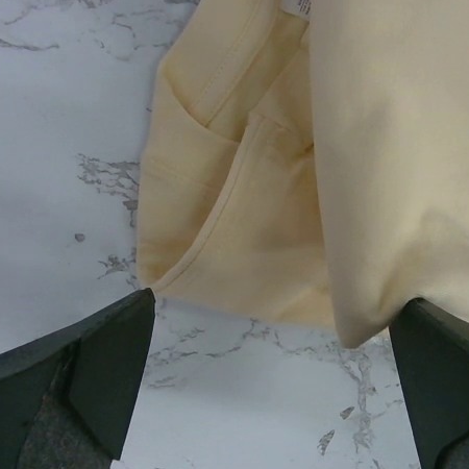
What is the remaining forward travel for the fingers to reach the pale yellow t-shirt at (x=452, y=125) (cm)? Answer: 5.2 cm
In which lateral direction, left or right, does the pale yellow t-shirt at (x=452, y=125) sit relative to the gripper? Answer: right
